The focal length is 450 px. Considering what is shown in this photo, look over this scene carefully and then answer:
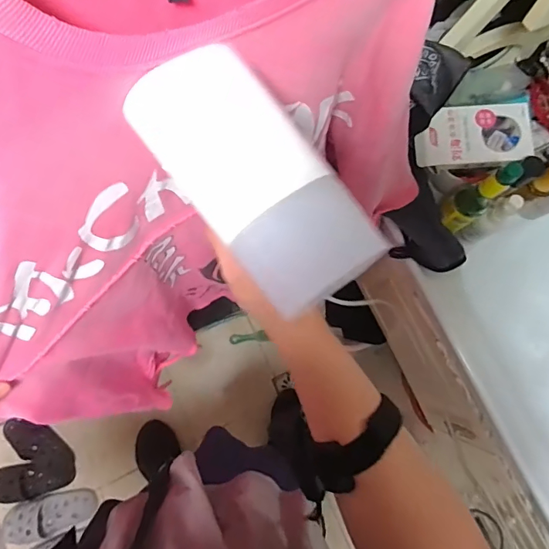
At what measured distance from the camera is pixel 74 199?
31.3 cm

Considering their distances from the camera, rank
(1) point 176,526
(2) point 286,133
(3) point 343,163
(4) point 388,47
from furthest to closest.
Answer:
(3) point 343,163 > (1) point 176,526 > (4) point 388,47 > (2) point 286,133

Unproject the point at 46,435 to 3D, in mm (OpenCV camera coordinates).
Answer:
(-706, 492, 1451)

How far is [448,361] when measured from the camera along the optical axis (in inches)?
32.64

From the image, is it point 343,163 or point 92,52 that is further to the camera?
point 343,163

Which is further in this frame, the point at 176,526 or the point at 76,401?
the point at 76,401

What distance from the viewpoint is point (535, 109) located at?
66.5 centimetres

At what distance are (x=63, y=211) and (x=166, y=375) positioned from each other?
4.022 ft

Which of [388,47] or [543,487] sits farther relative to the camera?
[543,487]

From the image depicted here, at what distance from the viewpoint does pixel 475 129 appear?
0.635m

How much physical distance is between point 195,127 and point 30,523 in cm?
152.7

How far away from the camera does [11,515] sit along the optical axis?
141.0 centimetres

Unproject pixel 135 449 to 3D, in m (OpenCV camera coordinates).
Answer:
(-0.446, 0.550, 1.511)

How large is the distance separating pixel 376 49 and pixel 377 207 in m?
0.274

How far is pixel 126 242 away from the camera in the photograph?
409 mm

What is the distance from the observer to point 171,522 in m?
0.471

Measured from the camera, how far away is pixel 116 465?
1.509m

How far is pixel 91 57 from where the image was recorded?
0.752 ft

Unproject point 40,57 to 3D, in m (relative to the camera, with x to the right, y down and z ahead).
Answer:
(-0.115, -0.107, 0.209)

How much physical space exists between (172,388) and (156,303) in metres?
0.937

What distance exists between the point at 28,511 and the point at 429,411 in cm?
118.7

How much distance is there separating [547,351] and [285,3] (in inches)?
33.96

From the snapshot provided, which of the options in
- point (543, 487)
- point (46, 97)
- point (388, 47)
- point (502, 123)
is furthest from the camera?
point (543, 487)
